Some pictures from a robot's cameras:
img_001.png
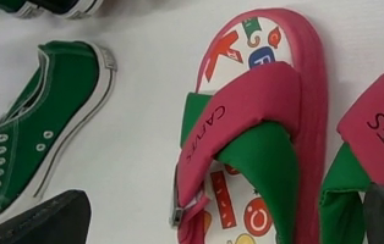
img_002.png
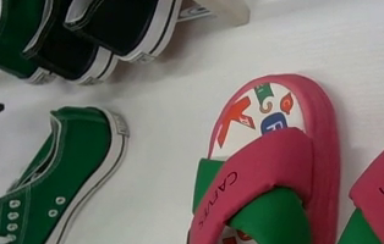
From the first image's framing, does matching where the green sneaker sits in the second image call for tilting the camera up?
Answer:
yes
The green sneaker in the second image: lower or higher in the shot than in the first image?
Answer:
lower
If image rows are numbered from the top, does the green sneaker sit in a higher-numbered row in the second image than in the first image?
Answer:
yes
